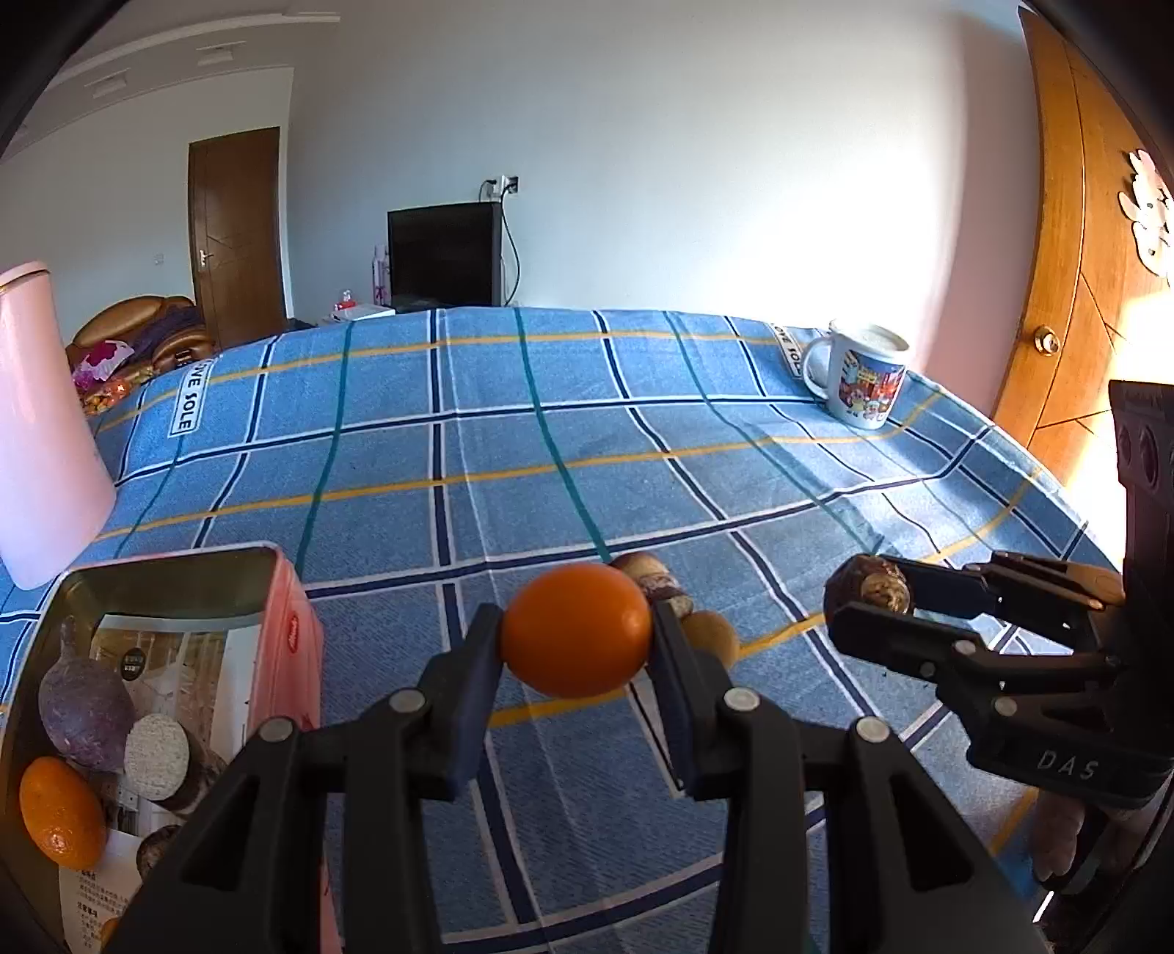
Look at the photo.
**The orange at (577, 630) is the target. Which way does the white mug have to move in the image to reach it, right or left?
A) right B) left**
B) left

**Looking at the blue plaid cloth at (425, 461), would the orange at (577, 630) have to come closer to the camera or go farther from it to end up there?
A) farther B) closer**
A) farther

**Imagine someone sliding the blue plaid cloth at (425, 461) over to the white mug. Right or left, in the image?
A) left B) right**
B) right

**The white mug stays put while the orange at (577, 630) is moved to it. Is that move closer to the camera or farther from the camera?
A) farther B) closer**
A) farther

